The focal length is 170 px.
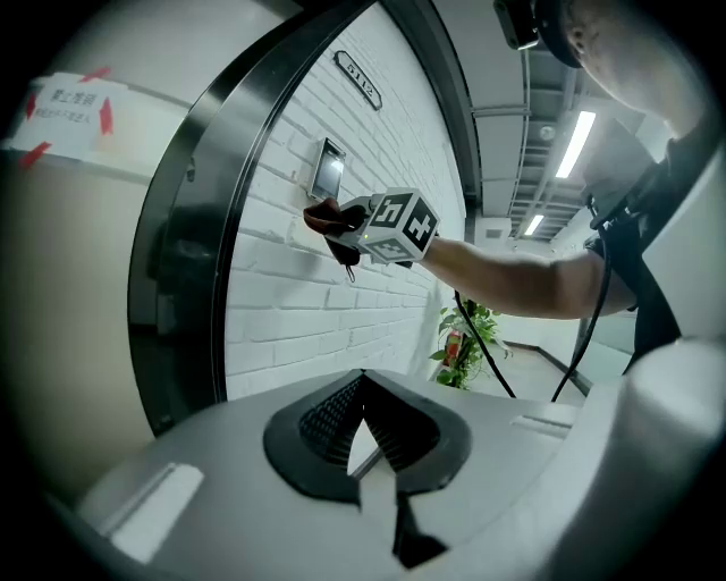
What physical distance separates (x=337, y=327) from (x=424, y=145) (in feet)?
4.032

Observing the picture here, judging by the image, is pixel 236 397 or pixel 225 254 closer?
pixel 225 254

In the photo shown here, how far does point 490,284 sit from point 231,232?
404 mm

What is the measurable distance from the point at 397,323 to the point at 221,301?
2.430 ft

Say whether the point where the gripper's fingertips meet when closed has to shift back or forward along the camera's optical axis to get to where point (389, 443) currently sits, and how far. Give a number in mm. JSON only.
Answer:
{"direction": "back", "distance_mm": 33}

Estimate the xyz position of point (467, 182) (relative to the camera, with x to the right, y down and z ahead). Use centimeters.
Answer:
(199.0, -203.2, 265.3)

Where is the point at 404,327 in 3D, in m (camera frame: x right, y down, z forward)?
(0.227, 0.215, 0.920)

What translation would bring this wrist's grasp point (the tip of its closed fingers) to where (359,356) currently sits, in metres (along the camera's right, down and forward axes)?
(-0.023, 0.190, 0.474)

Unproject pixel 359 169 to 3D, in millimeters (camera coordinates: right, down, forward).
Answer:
(-13, -357, 453)

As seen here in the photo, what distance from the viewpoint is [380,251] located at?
0.233 m

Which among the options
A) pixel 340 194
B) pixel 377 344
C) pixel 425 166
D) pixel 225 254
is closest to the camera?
pixel 225 254

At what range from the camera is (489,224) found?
10.140 feet

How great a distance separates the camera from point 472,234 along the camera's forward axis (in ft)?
10.521

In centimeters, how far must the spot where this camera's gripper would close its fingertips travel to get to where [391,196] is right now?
20.4

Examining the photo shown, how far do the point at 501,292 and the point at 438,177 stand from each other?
55.88 inches

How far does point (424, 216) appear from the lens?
0.648ft

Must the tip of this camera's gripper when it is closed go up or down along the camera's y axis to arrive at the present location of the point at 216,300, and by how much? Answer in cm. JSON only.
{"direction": "up", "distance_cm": 3.6}

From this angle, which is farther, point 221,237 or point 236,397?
point 236,397

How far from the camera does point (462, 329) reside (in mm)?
1204

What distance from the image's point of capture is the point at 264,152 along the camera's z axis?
0.793 feet

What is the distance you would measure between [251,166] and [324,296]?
316mm

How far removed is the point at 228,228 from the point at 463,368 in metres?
1.636

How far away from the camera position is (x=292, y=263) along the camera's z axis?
0.336 metres

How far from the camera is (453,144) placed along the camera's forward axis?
1904 mm

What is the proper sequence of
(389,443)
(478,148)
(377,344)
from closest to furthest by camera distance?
(389,443) → (377,344) → (478,148)

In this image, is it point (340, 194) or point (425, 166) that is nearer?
point (340, 194)

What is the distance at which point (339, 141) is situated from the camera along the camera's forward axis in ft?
1.227
